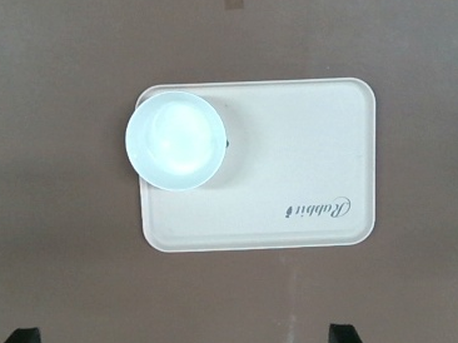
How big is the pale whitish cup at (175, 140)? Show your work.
Physical size ≈ 11.9 cm
Endpoints: (125, 140), (225, 140)
Size in pixels = 225 - 125 = 100 px
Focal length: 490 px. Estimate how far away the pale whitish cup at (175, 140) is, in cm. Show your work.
Depth = focal length × physical size / size in pixels = 490 × 11.9 / 100 = 58.3 cm
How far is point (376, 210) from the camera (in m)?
0.644
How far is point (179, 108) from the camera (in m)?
0.601
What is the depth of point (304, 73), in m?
0.617
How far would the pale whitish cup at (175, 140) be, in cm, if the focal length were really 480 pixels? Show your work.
Depth = focal length × physical size / size in pixels = 480 × 11.9 / 100 = 57.1 cm
